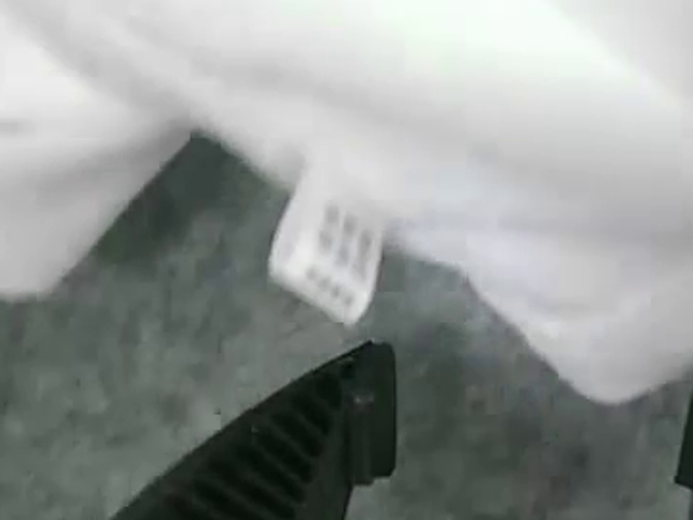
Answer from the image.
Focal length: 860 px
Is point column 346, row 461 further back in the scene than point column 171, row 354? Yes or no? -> no
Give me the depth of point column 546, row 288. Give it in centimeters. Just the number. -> 13.3
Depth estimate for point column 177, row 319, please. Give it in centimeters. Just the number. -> 13.8
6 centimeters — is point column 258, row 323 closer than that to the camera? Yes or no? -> no
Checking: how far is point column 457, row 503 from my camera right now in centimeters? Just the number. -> 15.0
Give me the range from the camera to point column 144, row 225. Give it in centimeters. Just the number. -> 13.4
